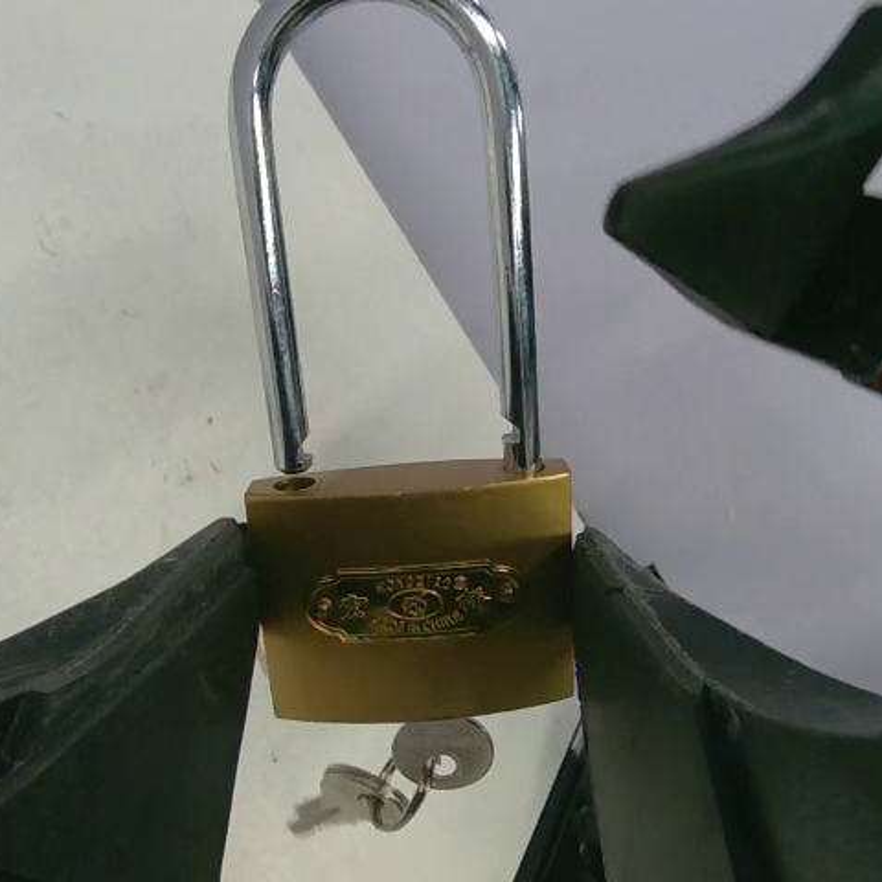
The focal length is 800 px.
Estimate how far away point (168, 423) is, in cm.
43.0
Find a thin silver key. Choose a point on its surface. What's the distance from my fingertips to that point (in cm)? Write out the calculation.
Where the fingertips would meet: pixel (411, 541), depth ≈ 14.9 cm
Thin silver key: pixel (337, 809), depth ≈ 39.6 cm
Forward = object depth - fingertip depth = 39.6 - 14.9 = 24.7 cm
Right of the fingertips ≈ -4.6 cm
Down from the fingertips ≈ 16.2 cm
Total distance = √(forward² + right² + down²) = √(24.7² + (-4.6)² + 16.2²) = 29.9 cm
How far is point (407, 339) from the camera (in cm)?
63.8
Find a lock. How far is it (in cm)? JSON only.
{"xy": [412, 555], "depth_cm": 13.2}
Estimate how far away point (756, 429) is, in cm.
69.3
